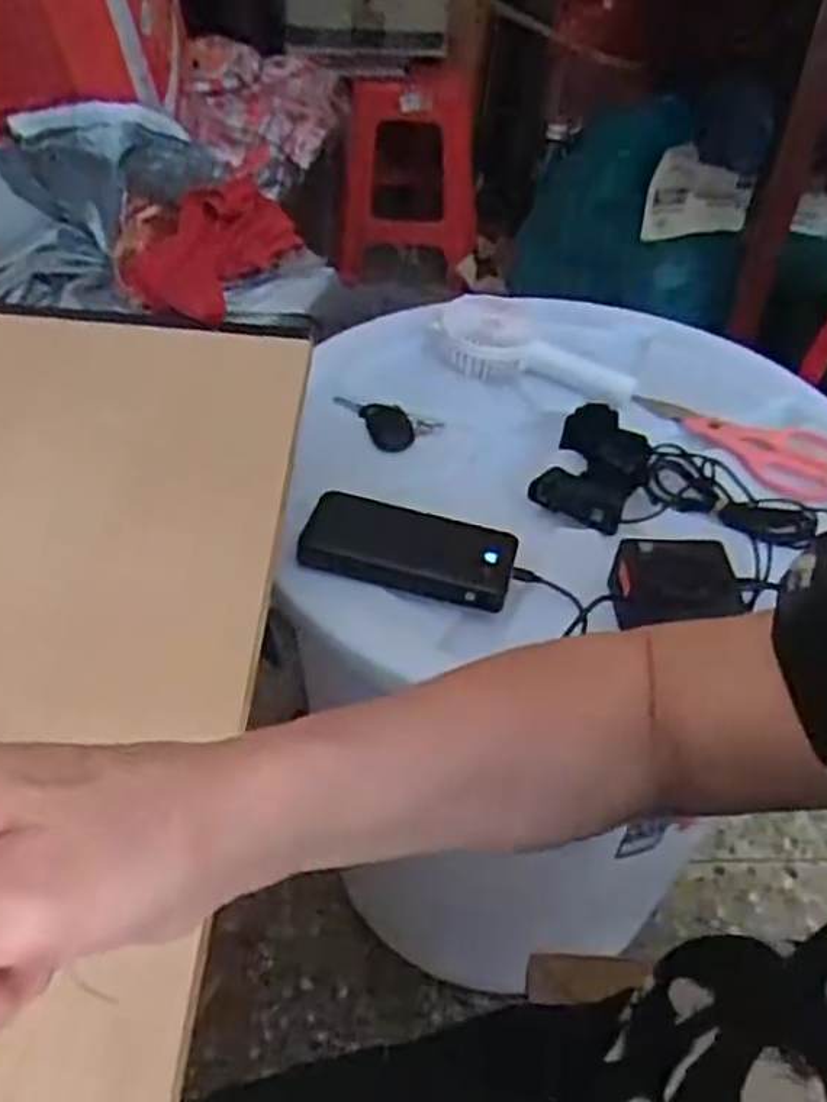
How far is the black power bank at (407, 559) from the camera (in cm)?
67.6
